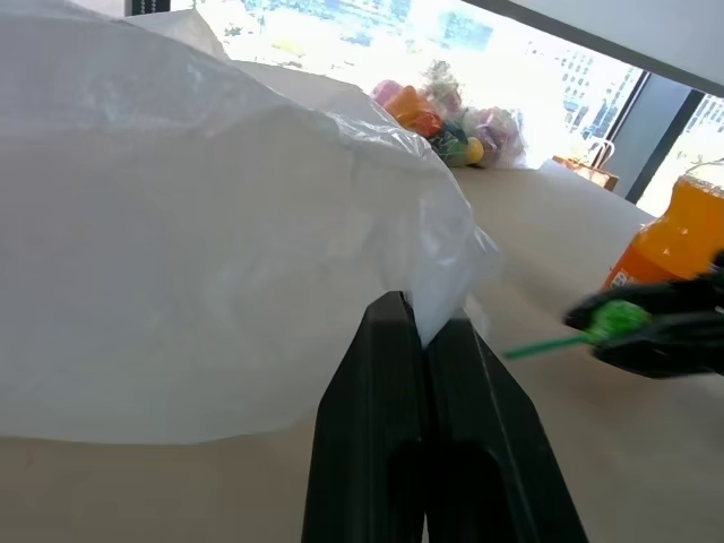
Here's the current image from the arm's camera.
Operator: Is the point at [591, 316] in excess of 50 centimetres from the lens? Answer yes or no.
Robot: No.
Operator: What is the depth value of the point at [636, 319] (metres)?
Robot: Looks like 0.214 metres.
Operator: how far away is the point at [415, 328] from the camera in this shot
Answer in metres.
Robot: Depth: 0.072 metres.
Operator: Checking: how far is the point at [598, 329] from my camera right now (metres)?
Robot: The point at [598, 329] sits about 0.226 metres away.
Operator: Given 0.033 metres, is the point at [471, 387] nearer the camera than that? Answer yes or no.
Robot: No.
